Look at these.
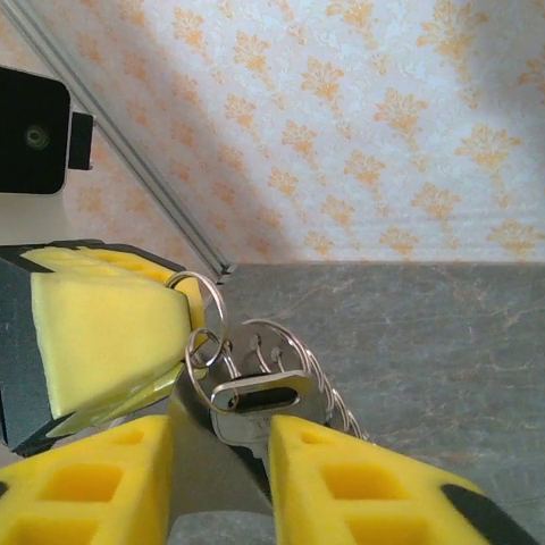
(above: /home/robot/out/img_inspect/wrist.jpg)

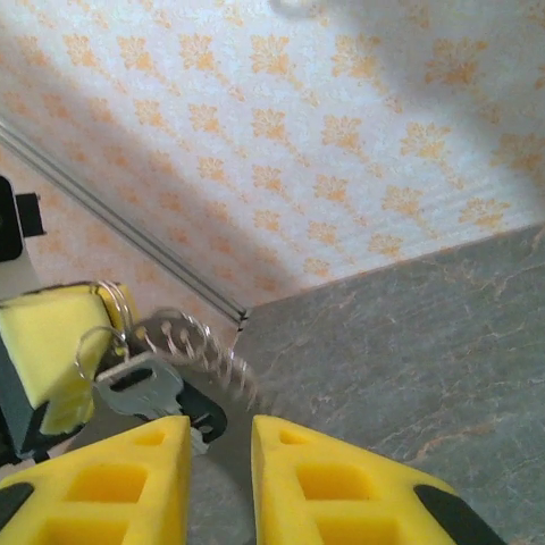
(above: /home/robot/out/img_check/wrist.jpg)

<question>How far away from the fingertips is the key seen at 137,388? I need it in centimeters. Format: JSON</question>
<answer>{"value_cm": 5.3}</answer>
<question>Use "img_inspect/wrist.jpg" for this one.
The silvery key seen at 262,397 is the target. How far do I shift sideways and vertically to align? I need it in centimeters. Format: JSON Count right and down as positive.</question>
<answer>{"right_cm": 0.9, "down_cm": -0.4}</answer>
